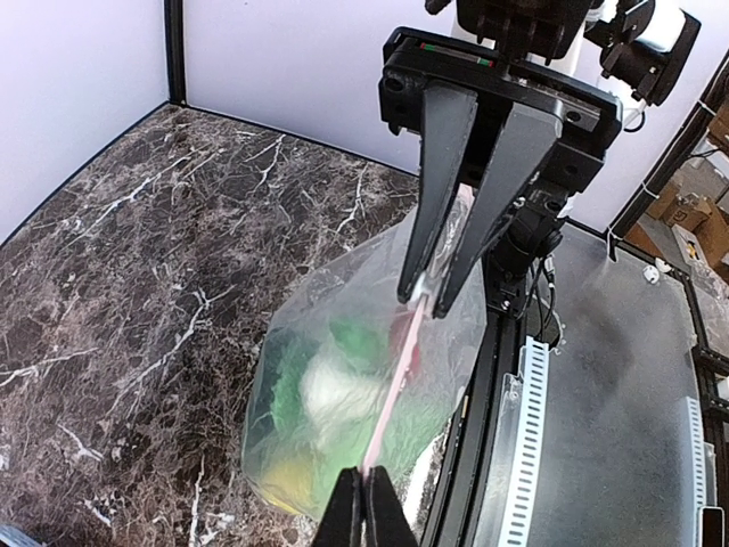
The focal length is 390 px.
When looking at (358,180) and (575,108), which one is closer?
(575,108)

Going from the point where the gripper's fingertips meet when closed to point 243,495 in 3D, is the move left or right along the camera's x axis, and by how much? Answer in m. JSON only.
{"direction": "left", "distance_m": 0.114}

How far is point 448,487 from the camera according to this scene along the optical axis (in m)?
0.383

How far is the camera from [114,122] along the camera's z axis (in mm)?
636

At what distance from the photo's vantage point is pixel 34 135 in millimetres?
458

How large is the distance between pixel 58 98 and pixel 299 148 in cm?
45.3

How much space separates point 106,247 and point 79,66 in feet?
1.113

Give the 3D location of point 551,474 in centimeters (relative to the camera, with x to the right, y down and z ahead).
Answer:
(24.2, 24.6, 39.6)

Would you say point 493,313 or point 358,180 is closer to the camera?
point 493,313

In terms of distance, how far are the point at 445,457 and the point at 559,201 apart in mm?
336

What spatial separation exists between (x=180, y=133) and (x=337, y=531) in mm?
762

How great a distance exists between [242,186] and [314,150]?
167 millimetres

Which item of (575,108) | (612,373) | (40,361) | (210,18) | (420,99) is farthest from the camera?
(210,18)

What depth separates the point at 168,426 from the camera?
1.191 ft

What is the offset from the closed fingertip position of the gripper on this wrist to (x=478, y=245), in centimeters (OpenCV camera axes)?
(3.8, -6.4, 3.2)

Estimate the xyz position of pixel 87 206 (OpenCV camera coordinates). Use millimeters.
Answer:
(-431, -109, 521)

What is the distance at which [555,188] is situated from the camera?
0.520ft

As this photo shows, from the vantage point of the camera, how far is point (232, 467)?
0.353 metres

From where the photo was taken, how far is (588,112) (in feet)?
0.403

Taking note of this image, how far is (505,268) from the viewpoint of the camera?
558mm

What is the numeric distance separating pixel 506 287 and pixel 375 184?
11.15 inches

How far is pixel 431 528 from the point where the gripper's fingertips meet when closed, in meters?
0.338

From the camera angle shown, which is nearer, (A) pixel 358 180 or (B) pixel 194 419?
(B) pixel 194 419

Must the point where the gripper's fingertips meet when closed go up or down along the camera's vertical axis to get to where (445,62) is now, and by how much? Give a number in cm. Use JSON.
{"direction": "up", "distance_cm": 13.4}

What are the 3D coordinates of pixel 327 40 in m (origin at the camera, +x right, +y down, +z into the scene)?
(-0.050, -0.424, 0.620)

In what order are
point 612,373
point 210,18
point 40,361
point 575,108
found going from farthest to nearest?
1. point 210,18
2. point 612,373
3. point 40,361
4. point 575,108

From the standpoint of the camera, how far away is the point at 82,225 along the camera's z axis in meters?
0.498
